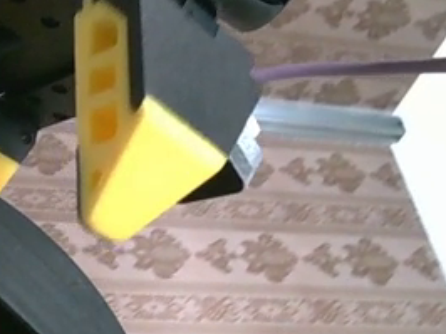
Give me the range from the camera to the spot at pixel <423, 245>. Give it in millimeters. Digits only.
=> 902
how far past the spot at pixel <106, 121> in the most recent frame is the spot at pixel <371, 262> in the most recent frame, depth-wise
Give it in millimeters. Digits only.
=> 684
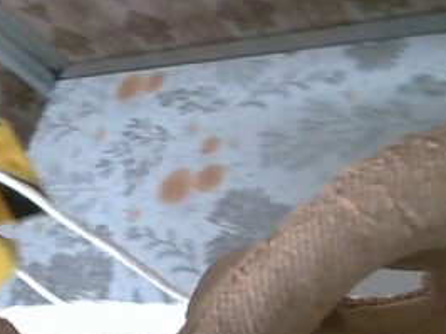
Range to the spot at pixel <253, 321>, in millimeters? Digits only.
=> 65
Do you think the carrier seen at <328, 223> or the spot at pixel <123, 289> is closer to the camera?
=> carrier seen at <328, 223>
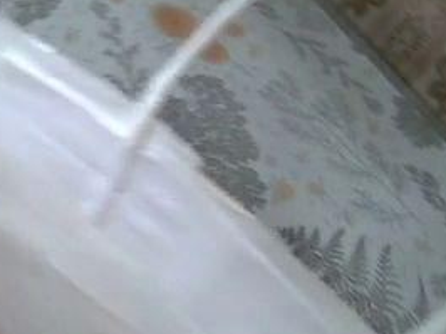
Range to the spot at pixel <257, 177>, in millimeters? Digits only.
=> 502
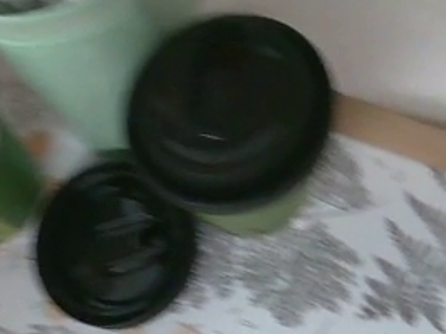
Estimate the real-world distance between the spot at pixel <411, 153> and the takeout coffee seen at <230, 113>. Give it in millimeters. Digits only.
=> 139
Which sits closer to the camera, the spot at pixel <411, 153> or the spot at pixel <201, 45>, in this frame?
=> spot at pixel <201, 45>
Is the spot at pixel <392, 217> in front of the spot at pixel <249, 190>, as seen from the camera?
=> Nope.
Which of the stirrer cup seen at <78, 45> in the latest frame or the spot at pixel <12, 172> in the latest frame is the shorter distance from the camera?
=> stirrer cup seen at <78, 45> in the latest frame
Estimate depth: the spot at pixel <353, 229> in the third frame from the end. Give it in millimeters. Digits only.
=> 64
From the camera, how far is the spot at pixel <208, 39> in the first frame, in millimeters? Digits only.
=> 191
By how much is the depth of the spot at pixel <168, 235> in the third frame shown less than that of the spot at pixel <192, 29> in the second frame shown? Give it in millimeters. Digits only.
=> 593
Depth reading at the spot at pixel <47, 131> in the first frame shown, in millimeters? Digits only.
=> 840
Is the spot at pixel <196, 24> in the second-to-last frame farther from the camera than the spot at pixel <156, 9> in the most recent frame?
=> Yep.
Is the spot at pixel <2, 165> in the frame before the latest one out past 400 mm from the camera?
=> Nope.
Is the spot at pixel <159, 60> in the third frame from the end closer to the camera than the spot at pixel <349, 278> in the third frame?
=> Nope.
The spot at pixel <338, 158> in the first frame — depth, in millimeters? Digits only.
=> 961
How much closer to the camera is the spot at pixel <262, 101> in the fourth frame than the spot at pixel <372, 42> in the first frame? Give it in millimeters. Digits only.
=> 629
